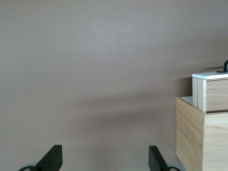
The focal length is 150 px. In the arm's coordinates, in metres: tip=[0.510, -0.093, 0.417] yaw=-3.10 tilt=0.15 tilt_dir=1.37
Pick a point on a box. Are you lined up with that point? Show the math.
Box: at (205, 141)
Going straight down, the gripper lands at: (116, 83)
Error right in the image ≈ 0.244 m
Error up in the image ≈ -0.124 m
Image right, in the arm's axes = (cos(yaw), sin(yaw)) = (cos(-3.10), sin(-3.10)) = (-0.999, -0.042)
Image up, in the arm's axes = (-sin(yaw), cos(yaw)) = (0.042, -0.999)
Move = error right × image right + error up × image up = 0.244 × (-0.999, -0.042) + (-0.124) × (0.042, -0.999) = (-0.249, 0.114) m
Goal = tip + move = (0.510, -0.093) + (-0.249, 0.114) = (0.261, 0.021) m
Length of the move = √((-0.249)² + 0.114²) = 0.274 m
Lined up (within 0.02 m)? 0.274 ≥ 0.02, so no
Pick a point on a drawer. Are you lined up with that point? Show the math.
Drawer: at (220, 93)
Going straight down, the gripper lands at: (116, 83)
Error right in the image ≈ 0.320 m
Error up in the image ≈ -0.012 m
Image right, in the arm's axes = (cos(yaw), sin(yaw)) = (cos(-3.10), sin(-3.10)) = (-0.999, -0.042)
Image up, in the arm's axes = (-sin(yaw), cos(yaw)) = (0.042, -0.999)
Move = error right × image right + error up × image up = 0.320 × (-0.999, -0.042) + (-0.012) × (0.042, -0.999) = (-0.320, -0.001) m
Goal = tip + move = (0.510, -0.093) + (-0.320, -0.001) = (0.190, -0.094) m
Length of the move = √((-0.320)² + (-0.001)²) = 0.320 m
Lined up (within 0.02 m)? 0.320 ≥ 0.02, so no
